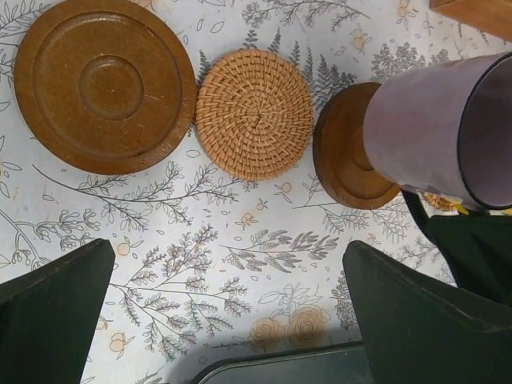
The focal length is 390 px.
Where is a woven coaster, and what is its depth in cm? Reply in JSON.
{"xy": [255, 107], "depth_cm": 28.7}
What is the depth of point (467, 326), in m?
0.073
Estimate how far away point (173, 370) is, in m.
0.290
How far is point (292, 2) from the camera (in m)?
0.297
